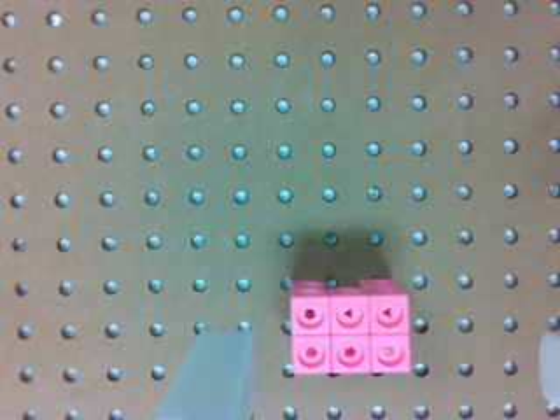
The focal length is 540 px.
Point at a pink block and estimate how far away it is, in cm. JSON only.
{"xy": [310, 349], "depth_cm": 27.3}
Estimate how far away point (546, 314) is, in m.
0.306
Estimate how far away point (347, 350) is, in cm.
27.1
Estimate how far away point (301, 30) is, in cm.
29.8
